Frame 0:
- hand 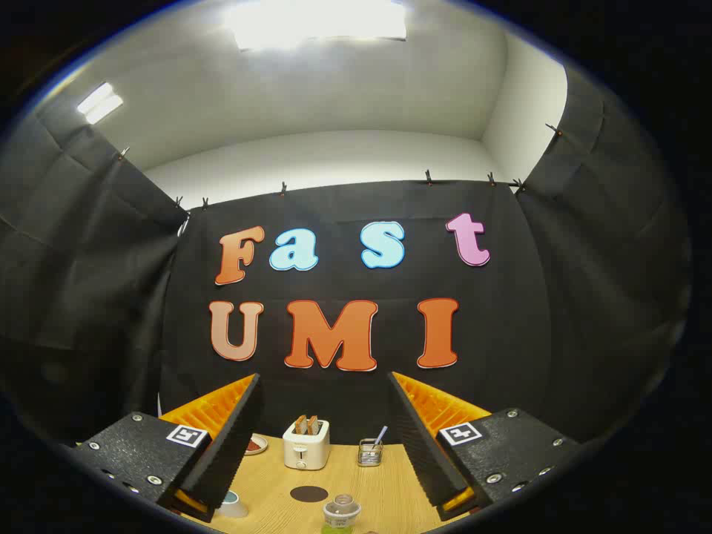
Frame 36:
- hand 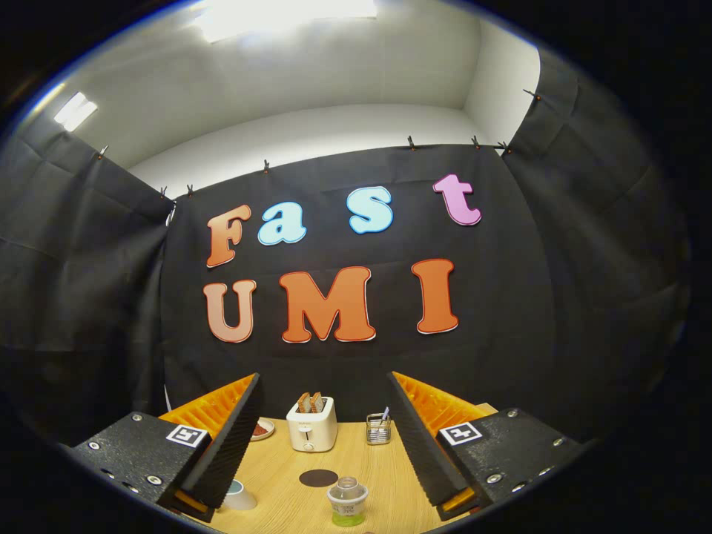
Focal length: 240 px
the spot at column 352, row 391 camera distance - 30 inches
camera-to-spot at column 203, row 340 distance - 35 inches
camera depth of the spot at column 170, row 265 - 41 inches
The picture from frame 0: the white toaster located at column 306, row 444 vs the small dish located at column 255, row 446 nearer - the white toaster
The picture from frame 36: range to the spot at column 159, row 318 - 37 inches
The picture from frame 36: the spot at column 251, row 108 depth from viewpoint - 72 inches
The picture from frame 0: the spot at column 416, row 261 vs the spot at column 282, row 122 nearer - the spot at column 416, row 261
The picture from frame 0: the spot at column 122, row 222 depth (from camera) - 31 inches
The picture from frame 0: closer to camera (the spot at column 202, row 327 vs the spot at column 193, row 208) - the spot at column 202, row 327
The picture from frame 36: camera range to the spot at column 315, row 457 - 18 inches
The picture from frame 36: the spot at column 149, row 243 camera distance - 39 inches
